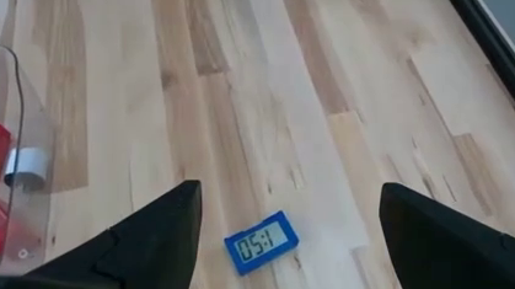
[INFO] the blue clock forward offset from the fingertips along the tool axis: 212 mm
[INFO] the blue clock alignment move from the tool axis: left 3 mm, down 168 mm
